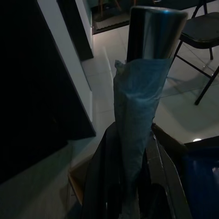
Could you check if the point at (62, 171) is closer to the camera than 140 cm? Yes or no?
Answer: Yes
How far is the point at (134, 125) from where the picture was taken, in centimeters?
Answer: 6.5
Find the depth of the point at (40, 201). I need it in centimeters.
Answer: 90.6
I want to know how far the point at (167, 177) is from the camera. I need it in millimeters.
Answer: 64
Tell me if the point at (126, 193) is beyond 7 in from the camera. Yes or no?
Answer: No
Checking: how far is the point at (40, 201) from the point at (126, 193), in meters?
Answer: 0.989
